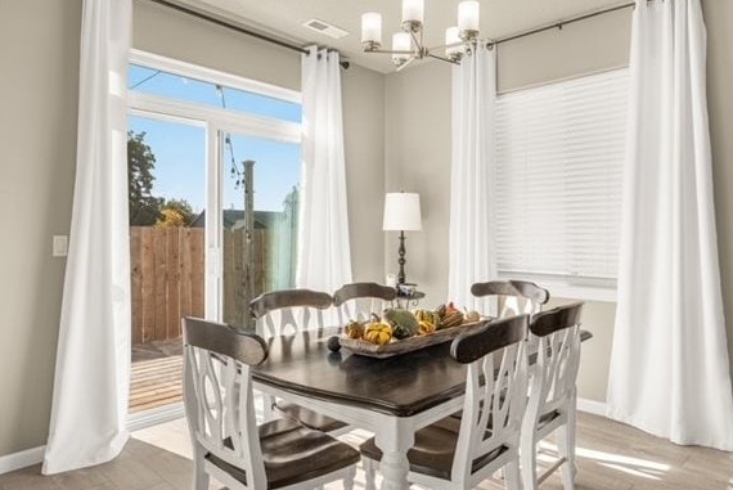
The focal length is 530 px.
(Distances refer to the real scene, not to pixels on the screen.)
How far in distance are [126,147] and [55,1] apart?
84cm

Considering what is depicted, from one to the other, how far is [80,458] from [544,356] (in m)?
2.48

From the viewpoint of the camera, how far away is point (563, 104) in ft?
12.7

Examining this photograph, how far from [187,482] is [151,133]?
85.6 inches

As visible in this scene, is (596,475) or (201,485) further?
(596,475)

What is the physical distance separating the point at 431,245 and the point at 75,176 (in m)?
2.78

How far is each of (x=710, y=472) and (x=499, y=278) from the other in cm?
186

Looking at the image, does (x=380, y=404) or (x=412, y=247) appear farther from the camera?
(x=412, y=247)

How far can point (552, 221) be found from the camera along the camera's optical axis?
3952 millimetres

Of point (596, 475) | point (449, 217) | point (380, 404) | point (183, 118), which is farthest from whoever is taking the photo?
point (449, 217)

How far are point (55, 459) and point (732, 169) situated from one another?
4.11 meters

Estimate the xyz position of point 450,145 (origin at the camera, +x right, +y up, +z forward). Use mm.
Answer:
(699, 822, 4436)

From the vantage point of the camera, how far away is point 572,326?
7.19 ft

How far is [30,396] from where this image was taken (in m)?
2.85

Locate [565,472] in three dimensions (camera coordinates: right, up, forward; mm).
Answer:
(890, -1020, 2385)

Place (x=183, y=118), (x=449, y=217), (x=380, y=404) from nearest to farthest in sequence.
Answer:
(x=380, y=404), (x=183, y=118), (x=449, y=217)

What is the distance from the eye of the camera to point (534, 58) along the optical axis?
13.0ft

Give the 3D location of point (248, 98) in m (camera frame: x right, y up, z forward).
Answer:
(-0.88, 1.10, 3.98)

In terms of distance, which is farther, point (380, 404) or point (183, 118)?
point (183, 118)

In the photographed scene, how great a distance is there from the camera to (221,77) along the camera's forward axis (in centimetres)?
374

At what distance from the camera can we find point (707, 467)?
286cm

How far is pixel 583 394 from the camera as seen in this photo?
3769 millimetres

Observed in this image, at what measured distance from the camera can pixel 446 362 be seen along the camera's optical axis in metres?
2.10
